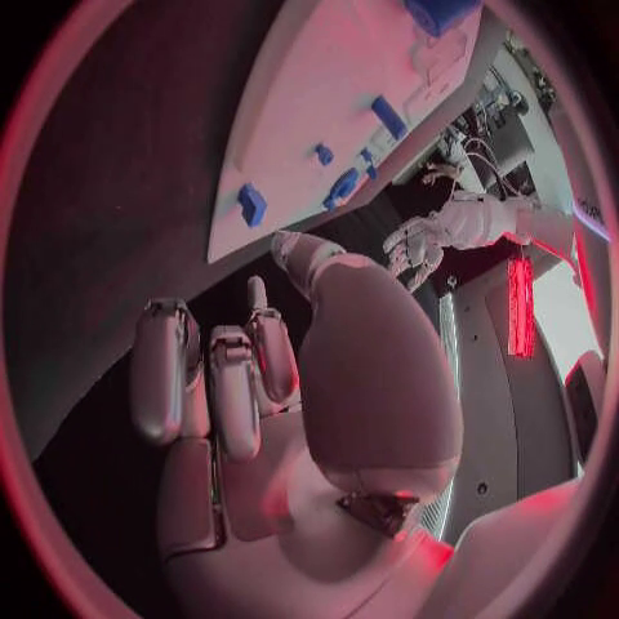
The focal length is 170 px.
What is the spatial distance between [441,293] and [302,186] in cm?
297.7

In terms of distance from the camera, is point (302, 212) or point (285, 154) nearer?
point (285, 154)

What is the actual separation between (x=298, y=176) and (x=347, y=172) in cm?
13.6

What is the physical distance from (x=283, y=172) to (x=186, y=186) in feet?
0.28

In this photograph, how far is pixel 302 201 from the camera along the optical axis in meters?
0.24

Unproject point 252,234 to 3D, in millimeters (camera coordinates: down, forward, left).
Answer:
(-78, 211, 68)

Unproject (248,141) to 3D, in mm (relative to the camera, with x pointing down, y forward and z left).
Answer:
(-83, 84, 35)

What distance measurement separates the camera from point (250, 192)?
5.14 inches

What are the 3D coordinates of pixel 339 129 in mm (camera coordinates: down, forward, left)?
(-140, 132, -34)

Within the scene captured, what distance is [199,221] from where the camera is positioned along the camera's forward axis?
0.13 m

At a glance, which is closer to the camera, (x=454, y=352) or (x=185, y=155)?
(x=185, y=155)

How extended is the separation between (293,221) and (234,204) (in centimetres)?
15.1

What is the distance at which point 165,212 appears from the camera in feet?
0.31

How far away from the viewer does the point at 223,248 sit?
0.19 m

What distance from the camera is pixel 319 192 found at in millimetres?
252

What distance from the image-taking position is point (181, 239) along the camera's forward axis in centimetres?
12.9

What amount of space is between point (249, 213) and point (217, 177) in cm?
3.7

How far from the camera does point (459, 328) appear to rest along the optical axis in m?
1.65

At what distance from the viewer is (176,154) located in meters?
0.07

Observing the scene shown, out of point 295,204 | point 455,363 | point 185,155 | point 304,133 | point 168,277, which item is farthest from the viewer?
point 455,363

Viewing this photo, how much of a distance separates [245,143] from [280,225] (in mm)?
168

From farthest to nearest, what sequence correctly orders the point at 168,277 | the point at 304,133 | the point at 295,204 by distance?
1. the point at 295,204
2. the point at 168,277
3. the point at 304,133

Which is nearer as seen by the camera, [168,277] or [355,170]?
[168,277]
